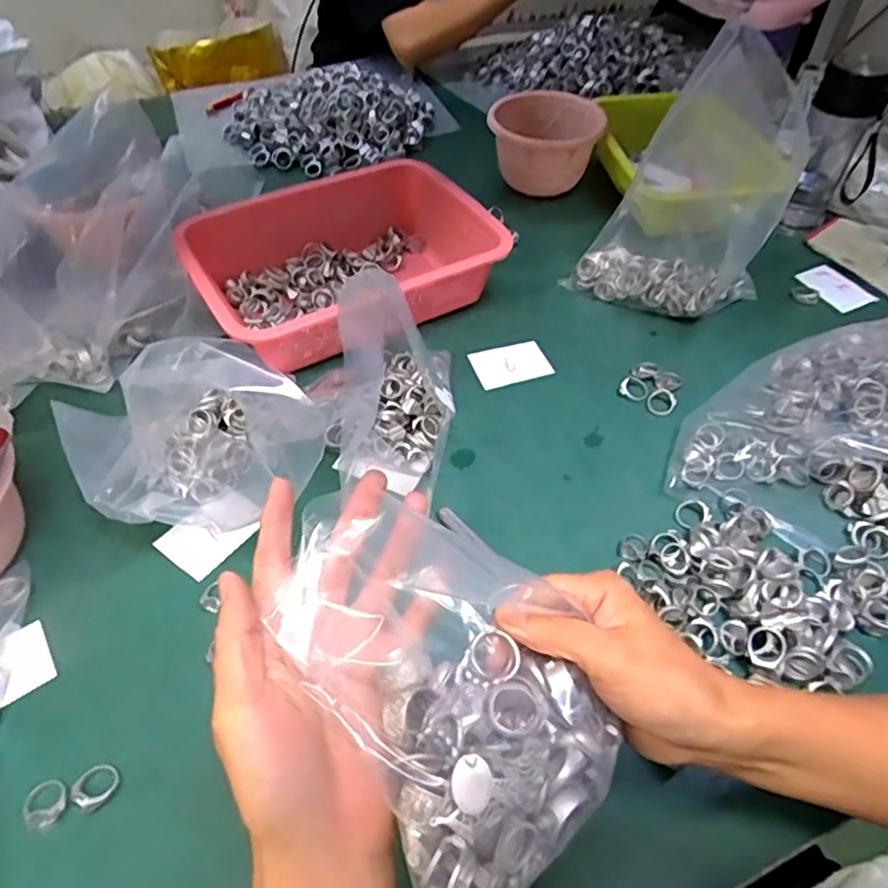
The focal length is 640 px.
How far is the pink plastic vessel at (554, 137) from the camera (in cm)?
84.8
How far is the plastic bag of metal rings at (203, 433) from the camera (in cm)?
53.6
